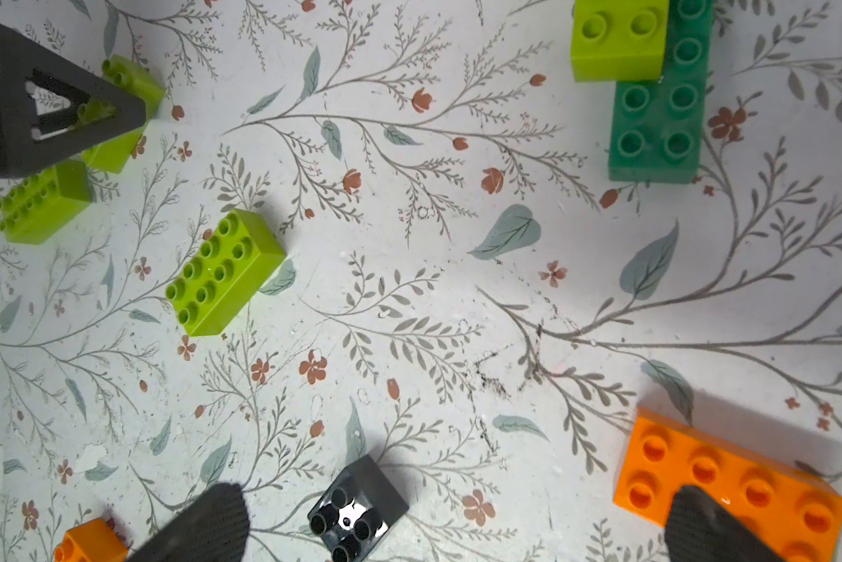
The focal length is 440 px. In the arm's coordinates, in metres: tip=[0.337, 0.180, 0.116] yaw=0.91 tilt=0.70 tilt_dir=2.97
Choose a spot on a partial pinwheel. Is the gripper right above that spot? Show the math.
Partial pinwheel: pixel (627, 12)
Going straight down, the gripper lands at: (547, 422)
Offset right in the picture ≈ 0.038 m
Offset up in the picture ≈ 0.140 m
Picture right, in the arm's axes = (cos(yaw), sin(yaw)) = (cos(0.91), sin(0.91)) = (0.614, 0.790)
Picture up, in the arm's axes = (-sin(yaw), cos(yaw)) = (-0.790, 0.614)
Move = offset right * picture right + offset up * picture up = 0.038 * (0.614, 0.790) + 0.140 * (-0.790, 0.614) = (-0.087, 0.116) m
Goal = tip + move = (0.337, 0.180) + (-0.087, 0.116) = (0.250, 0.296) m
Distance to move = sqrt((-0.087)^2 + 0.116^2) = 0.145 m
Lined up (within 0.02 m)? 0.145 >= 0.02, so no
